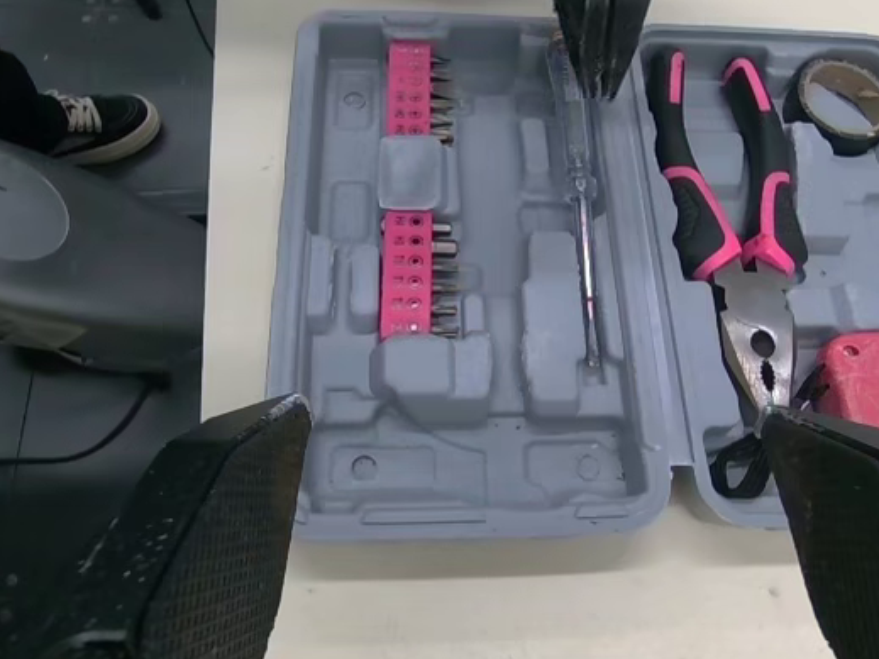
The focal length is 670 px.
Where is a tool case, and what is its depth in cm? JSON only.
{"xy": [481, 432], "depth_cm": 21.2}
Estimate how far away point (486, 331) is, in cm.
21.4
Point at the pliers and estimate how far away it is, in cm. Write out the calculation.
Pixel: (752, 266)
Opposite edges: (673, 238), (794, 214)
Apparent size = √((794 - 673)² + (238 - 214)²) = 123 px
Physical size ≈ 4.5 cm
Distance from the camera = focal length · physical size / apparent size = 670 · 4.5 / 123 = 24.5 cm
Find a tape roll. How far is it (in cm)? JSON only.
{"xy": [823, 77], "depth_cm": 27.0}
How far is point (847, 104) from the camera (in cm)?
27.0
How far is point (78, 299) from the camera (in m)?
0.32
